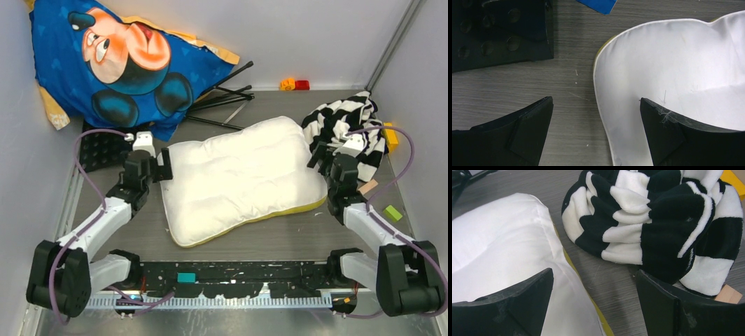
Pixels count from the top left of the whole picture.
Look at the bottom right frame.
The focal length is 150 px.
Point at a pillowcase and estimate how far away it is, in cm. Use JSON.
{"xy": [659, 214], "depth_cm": 17.9}
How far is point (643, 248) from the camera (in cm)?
19.9
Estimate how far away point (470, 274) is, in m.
0.185
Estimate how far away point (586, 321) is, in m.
0.187
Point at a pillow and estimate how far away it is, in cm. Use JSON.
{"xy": [504, 239], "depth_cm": 20.1}
